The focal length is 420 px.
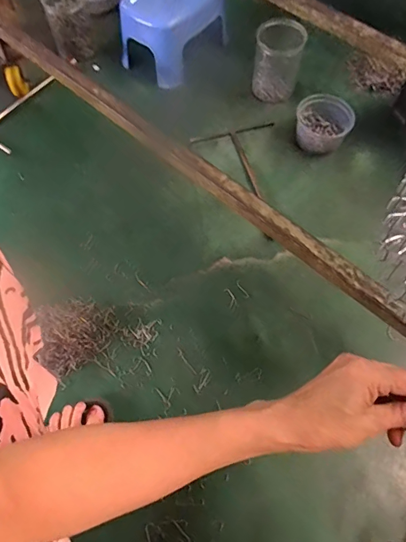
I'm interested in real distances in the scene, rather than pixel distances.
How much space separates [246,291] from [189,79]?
58.8 centimetres

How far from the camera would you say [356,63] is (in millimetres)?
999

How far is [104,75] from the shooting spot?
103.8cm

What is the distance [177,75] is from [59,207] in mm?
414

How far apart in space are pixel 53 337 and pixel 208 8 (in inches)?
31.12

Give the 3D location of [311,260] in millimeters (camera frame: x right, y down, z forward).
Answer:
(159, -15, 611)

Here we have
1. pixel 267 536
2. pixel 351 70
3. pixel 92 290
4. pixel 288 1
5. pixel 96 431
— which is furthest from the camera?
pixel 351 70

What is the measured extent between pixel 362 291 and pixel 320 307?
0.16 meters

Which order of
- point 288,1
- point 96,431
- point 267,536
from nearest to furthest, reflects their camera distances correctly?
1. point 96,431
2. point 267,536
3. point 288,1

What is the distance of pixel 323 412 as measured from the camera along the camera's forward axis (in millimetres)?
308

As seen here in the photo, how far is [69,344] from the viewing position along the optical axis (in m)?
0.68

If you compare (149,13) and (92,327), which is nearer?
(92,327)

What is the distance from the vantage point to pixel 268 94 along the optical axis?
0.96m

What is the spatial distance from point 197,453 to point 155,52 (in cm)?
87.4

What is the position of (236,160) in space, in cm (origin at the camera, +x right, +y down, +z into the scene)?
(7.3, -23.9, 89.9)

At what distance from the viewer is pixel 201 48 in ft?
3.44

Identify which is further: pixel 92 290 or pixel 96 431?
pixel 92 290

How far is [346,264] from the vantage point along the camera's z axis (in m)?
0.60

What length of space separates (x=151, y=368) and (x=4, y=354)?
326mm

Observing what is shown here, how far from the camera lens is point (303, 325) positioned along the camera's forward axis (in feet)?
2.37

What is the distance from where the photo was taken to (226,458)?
1.042ft

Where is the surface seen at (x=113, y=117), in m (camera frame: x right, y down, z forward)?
(-0.161, -0.275, 0.750)
